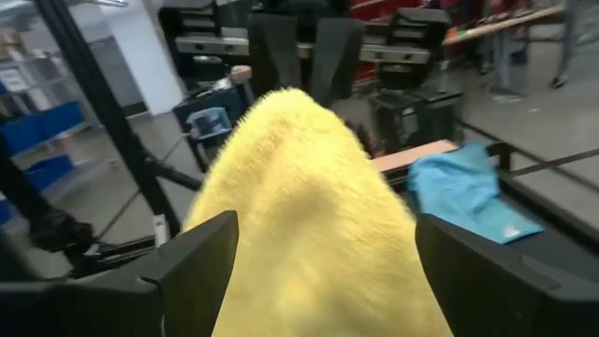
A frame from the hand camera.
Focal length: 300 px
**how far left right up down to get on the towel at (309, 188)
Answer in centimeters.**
0.7 centimetres to the left / 0.7 centimetres up

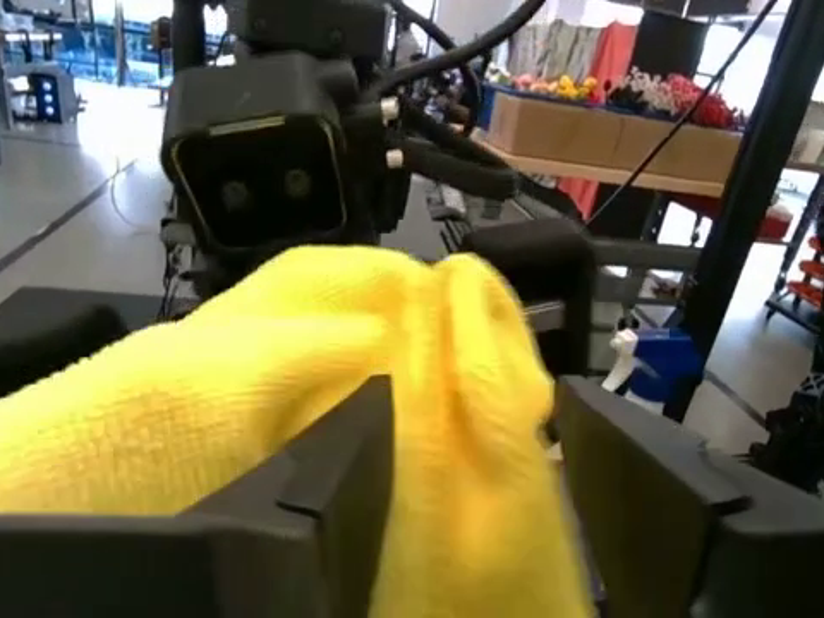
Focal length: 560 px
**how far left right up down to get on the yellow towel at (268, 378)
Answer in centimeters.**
4.0 centimetres to the left / 0.8 centimetres up

